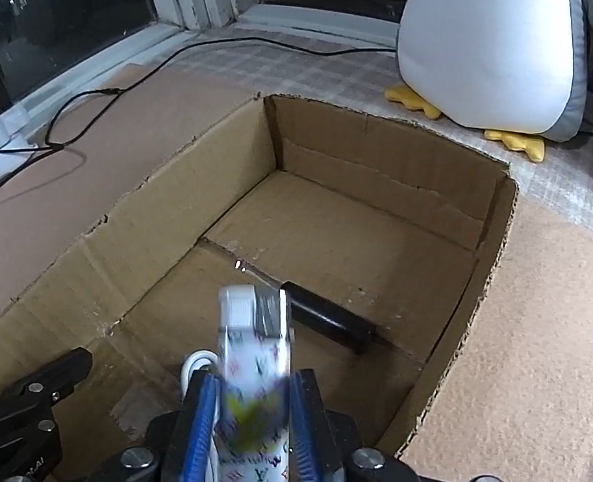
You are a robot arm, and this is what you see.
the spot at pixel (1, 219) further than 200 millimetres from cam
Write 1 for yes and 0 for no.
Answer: 1
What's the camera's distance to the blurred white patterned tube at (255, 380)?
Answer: about 110 millimetres
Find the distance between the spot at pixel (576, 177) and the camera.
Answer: about 273 millimetres
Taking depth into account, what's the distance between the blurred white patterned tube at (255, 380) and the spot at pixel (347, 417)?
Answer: about 29 millimetres
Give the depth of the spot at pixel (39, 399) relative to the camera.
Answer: about 135 millimetres
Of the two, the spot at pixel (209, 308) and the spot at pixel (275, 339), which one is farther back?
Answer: the spot at pixel (209, 308)
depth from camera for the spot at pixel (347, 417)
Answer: about 96 millimetres
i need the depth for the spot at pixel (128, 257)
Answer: about 206 millimetres
